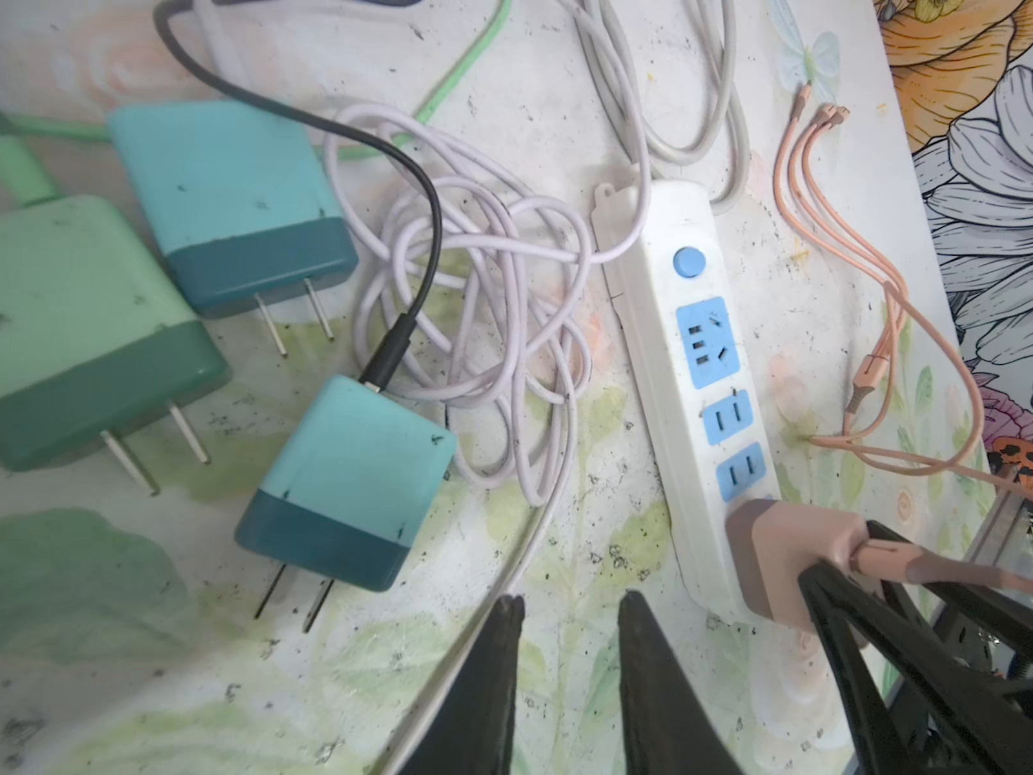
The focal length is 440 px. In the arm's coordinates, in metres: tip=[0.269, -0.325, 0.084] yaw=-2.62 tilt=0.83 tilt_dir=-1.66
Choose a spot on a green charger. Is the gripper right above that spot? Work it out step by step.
Green charger: pixel (90, 345)
Where the gripper would land: (459, 561)
Error right in the picture ~ -0.091 m
Error up in the picture ~ 0.056 m
Picture right, in the arm's axes = (cos(yaw), sin(yaw)) = (cos(-2.62), sin(-2.62)) = (-0.867, -0.498)
Picture up, in the arm's axes = (-sin(yaw), cos(yaw)) = (0.498, -0.867)
Move = error right * picture right + error up * picture up = -0.091 * (-0.867, -0.498) + 0.056 * (0.498, -0.867) = (0.107, -0.003) m
Target = tip + move = (0.269, -0.325) + (0.107, -0.003) = (0.376, -0.328) m
Distance to move = sqrt(0.107**2 + (-0.003)**2) = 0.107 m
Lined up (within 0.02 m)? 0.107 >= 0.02, so no
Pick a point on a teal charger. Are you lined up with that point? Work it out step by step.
Teal charger: pixel (339, 507)
Where the gripper would land: (459, 561)
Error right in the picture ~ -0.042 m
Error up in the picture ~ 0.022 m
Picture right, in the arm's axes = (cos(yaw), sin(yaw)) = (cos(-2.62), sin(-2.62)) = (-0.867, -0.498)
Picture up, in the arm's axes = (-sin(yaw), cos(yaw)) = (0.498, -0.867)
Move = error right * picture right + error up * picture up = -0.042 * (-0.867, -0.498) + 0.022 * (0.498, -0.867) = (0.047, 0.002) m
Target = tip + move = (0.269, -0.325) + (0.047, 0.002) = (0.316, -0.323) m
Distance to move = sqrt(0.047**2 + 0.002**2) = 0.047 m
Lined up (within 0.02 m)? 0.047 >= 0.02, so no
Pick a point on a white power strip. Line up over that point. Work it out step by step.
White power strip: pixel (675, 308)
Where the gripper would land: (459, 561)
Error right in the picture ~ 0.079 m
Error up in the picture ~ 0.092 m
Picture right, in the arm's axes = (cos(yaw), sin(yaw)) = (cos(-2.62), sin(-2.62)) = (-0.867, -0.498)
Picture up, in the arm's axes = (-sin(yaw), cos(yaw)) = (0.498, -0.867)
Move = error right * picture right + error up * picture up = 0.079 * (-0.867, -0.498) + 0.092 * (0.498, -0.867) = (-0.023, -0.119) m
Target = tip + move = (0.269, -0.325) + (-0.023, -0.119) = (0.246, -0.444) m
Distance to move = sqrt((-0.023)**2 + (-0.119)**2) = 0.121 m
Lined up before the move (within 0.02 m)? 0.121 >= 0.02, so no
